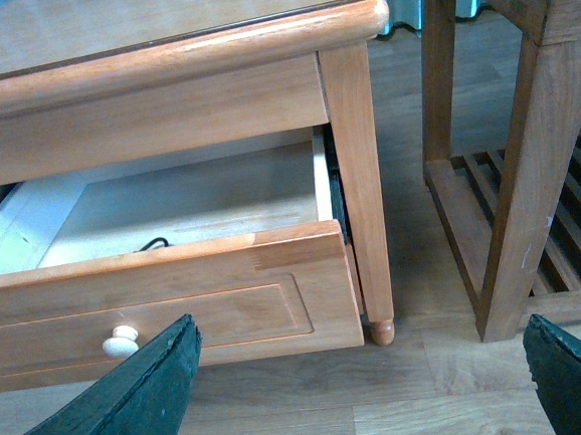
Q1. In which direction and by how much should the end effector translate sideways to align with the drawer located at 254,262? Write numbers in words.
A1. five centimetres to the left

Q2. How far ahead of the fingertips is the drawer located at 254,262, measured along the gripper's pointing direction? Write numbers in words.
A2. fifteen centimetres

